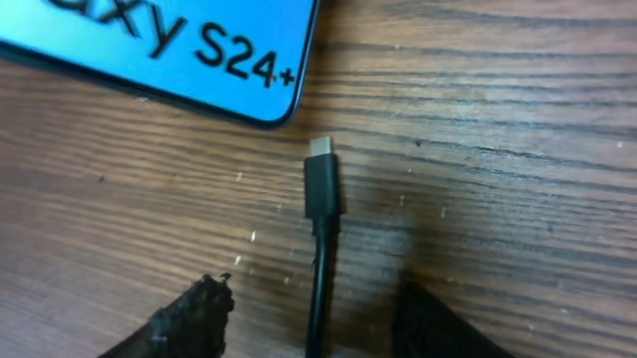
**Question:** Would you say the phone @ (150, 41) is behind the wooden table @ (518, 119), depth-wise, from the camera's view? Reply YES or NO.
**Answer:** NO

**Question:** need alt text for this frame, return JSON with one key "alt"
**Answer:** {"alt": "Black cable on a wooden surface between two dark gripper fingers, near a phone with a blue screen"}

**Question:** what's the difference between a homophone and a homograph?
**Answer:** Homophones sound the same but differ in meaning, while homographs are spelled the same but differ in meaning.

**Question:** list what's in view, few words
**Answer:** phone, black cable, wooden surface, gripper fingers

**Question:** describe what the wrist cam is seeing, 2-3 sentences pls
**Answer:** A black cable with a metal-tipped plug lies on a brown wood-grain surface, with the plug pointing away from the gripper. A phone with a bright blue screen showing "S24+" sits at the upper left, partly out of frame. Two dark, blurry gripper fingers poke in from the bottom edge on either side of the cable.

